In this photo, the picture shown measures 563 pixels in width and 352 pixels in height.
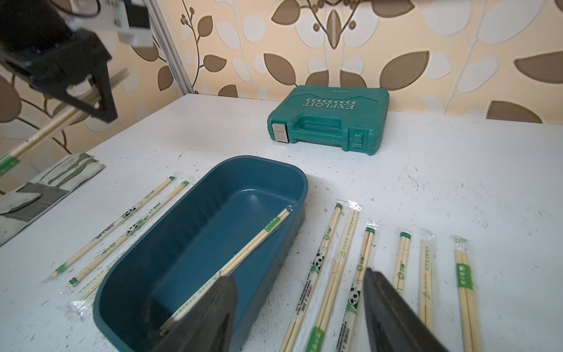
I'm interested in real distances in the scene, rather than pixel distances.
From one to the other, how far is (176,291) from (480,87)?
651 millimetres

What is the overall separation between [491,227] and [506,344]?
0.431 feet

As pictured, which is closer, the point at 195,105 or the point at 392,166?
the point at 392,166

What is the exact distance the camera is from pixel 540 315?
0.655 feet

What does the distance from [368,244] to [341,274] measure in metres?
0.05

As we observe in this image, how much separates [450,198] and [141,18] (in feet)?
1.60

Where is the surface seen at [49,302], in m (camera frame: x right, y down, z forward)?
(-0.308, 0.157, 0.316)

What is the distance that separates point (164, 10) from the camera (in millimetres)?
723

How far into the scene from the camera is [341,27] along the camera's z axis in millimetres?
491

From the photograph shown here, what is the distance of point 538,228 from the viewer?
0.26m

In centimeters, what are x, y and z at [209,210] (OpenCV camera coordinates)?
(-11.6, 5.2, 36.4)

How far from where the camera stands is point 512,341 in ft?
0.63

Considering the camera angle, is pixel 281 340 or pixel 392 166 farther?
pixel 392 166

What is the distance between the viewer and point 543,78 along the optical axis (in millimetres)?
364

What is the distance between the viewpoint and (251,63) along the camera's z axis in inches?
26.43

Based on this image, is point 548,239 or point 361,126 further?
point 361,126

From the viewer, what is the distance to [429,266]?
25.0cm

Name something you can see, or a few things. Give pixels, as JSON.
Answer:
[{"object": "storage box", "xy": [301, 196]}]
